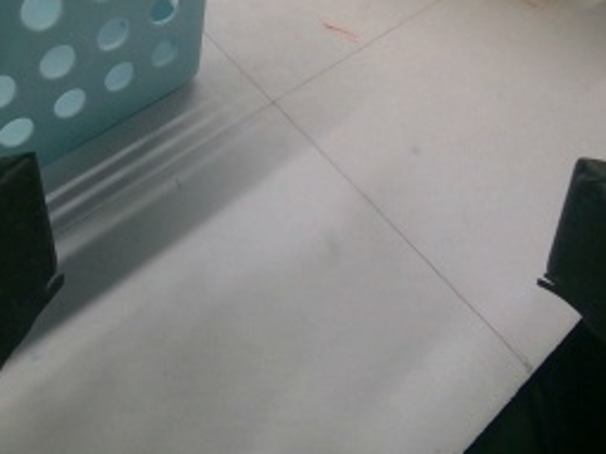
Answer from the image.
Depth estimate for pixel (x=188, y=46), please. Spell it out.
Fifteen centimetres

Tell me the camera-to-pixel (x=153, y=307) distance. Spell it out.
Thirteen centimetres

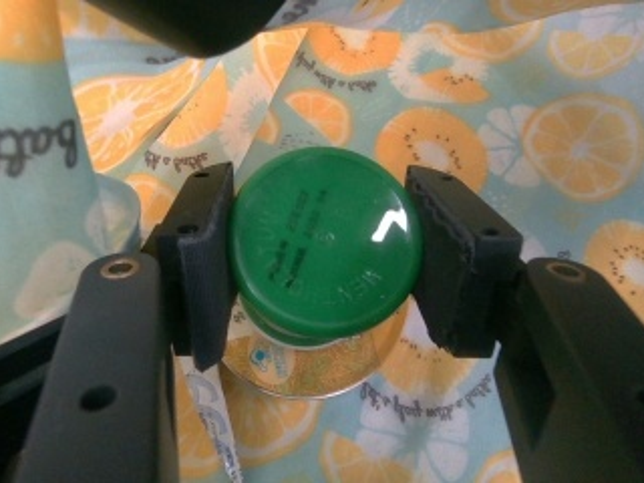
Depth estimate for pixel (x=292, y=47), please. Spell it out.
Twenty centimetres

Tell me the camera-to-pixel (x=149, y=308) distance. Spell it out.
Six centimetres

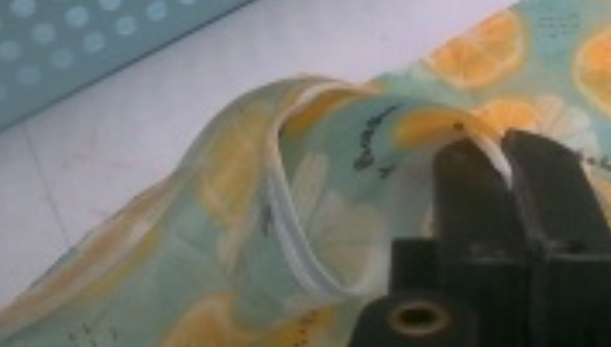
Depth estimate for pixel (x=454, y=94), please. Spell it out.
Thirty centimetres

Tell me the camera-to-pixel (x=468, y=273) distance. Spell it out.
Eight centimetres

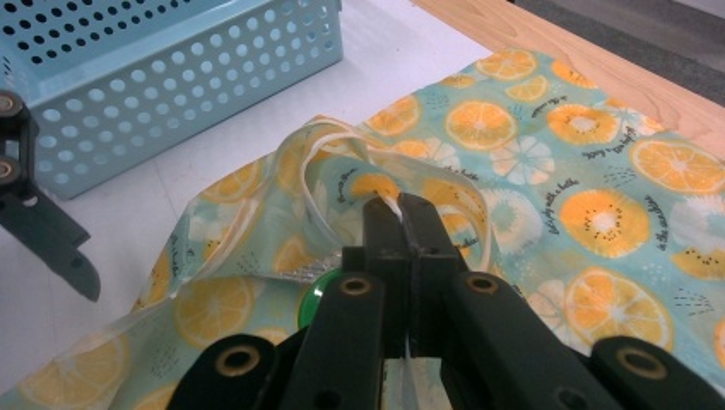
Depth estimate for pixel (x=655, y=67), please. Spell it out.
One hundred eighteen centimetres

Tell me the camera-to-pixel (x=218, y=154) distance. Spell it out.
Thirty centimetres

